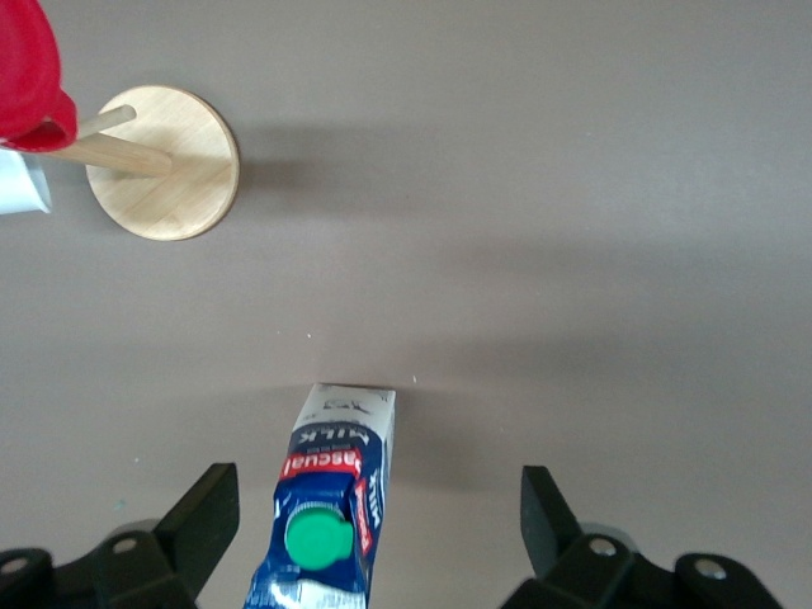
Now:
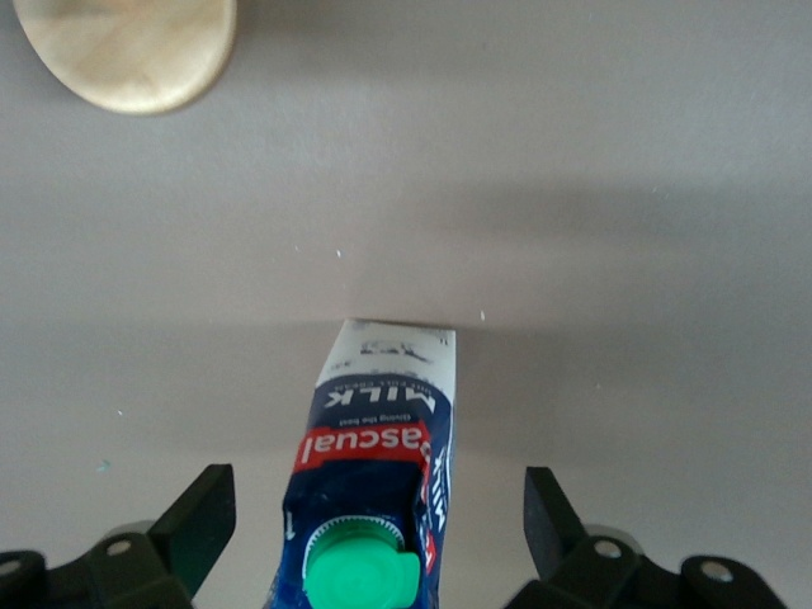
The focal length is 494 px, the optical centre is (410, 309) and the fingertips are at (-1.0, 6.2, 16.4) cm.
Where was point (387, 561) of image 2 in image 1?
[334, 528]
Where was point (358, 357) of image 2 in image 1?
[321, 410]
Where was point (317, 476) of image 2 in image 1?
[293, 481]
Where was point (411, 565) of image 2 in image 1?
[347, 531]
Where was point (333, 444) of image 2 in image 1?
[303, 463]
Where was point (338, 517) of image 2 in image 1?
[306, 503]
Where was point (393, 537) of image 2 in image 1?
[337, 515]
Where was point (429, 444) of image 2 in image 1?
[361, 462]
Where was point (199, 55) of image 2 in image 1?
[213, 202]
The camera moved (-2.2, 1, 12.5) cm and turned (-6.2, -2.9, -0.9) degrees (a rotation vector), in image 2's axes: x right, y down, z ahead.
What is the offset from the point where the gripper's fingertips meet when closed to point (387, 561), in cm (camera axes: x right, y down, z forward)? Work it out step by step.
In image 1: (334, 528)
Lens distortion: small
Corrected for the turn = (334, 528) rotated by (6.2, 2.9, 0.9) degrees = (359, 465)
Disparity in y = 465 - 561 = -96 px
Pixels from centre = 465 - 309 = 156 px
Depth = (focal length * move down - pixels from centre * move ahead) / disparity = (494 * 1 - 156 * 12.5) / (-96) = (494 - 1950) / (-96) = -1456 / (-96) = 15.2 cm
Right of the camera = (x - centre x) * depth / focal length = (387 - 410) * 15.2 / 494 = -0.7 cm
Down from the camera = (y - centre y) * depth / focal length = (561 - 309) * 15.2 / 494 = 7.8 cm
From the fingertips = (right, down, depth) - fingertips = (-0.7, 7.8, 15.2) - (-1.0, 6.2, 16.4) = (0.3, 1.6, -1.2) cm
Between the fingers? maybe
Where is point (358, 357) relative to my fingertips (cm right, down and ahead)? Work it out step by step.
In image 1: (321, 410)
Lens distortion: small, but the parallax is too slight for a reliable depth
Depth by eye ≈ 25.1 cm
Right of the camera = (x - centre x) * depth / focal length = (358 - 410) * 25.1 / 494 = -2.6 cm
Down from the camera = (y - centre y) * depth / focal length = (357 - 309) * 25.1 / 494 = 2.4 cm
From the fingertips = (right, down, depth) - fingertips = (-2.6, 2.4, 25.1) - (-1.0, 6.2, 16.4) = (-1.6, -3.8, 8.7) cm
Between the fingers? no
